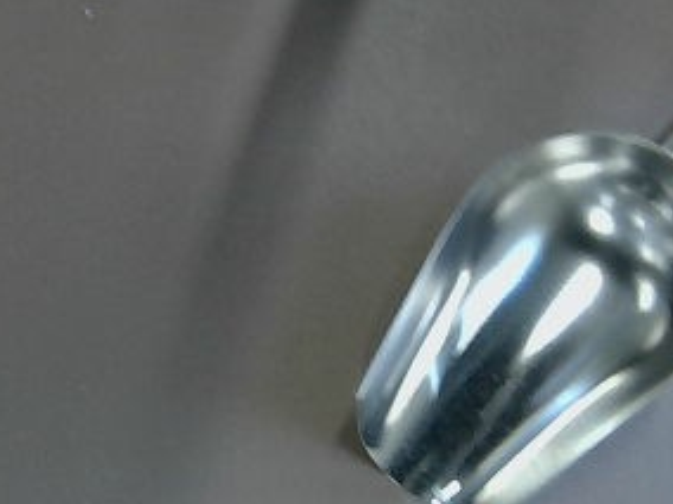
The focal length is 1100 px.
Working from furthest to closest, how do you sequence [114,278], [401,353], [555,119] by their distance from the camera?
1. [555,119]
2. [114,278]
3. [401,353]

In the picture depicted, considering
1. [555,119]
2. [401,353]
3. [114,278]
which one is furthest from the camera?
[555,119]

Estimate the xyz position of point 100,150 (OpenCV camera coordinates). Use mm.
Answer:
(-88, -38, 409)

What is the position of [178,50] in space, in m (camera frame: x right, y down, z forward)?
(-0.060, -0.077, 0.420)

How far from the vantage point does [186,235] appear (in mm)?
407

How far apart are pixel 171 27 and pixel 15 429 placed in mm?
163

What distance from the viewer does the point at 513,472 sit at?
1.239ft

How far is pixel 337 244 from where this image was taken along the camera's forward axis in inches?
16.24

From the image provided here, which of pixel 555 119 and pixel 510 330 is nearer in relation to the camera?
pixel 510 330

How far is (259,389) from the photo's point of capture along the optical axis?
1.312ft

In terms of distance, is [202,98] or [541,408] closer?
[541,408]

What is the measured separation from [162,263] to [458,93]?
0.131 meters

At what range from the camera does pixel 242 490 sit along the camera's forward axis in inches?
15.45

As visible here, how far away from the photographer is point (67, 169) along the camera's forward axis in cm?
40.7

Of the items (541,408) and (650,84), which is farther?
(650,84)

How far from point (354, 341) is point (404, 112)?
9.1 cm

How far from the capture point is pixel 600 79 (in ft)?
1.429

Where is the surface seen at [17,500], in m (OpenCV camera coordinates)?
(-0.114, 0.089, 0.383)

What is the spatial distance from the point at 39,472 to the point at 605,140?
23.2cm

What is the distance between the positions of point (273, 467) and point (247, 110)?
135 mm

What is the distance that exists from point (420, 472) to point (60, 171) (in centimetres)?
17.2

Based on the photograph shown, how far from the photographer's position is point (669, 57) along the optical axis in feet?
1.442

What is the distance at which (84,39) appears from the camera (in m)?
0.417
